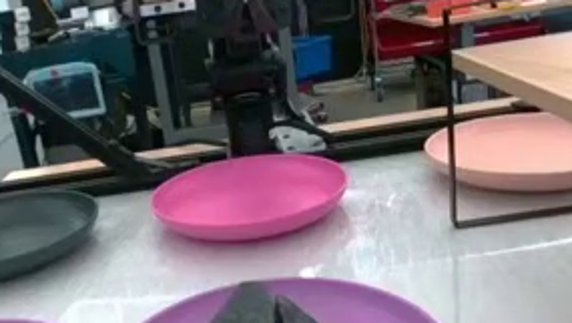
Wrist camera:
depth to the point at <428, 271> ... 491 mm
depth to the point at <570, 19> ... 3527 mm
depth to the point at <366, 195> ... 652 mm
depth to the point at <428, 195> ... 635 mm
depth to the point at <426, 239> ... 544 mm
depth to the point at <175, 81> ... 2938 mm
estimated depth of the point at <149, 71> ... 2891 mm
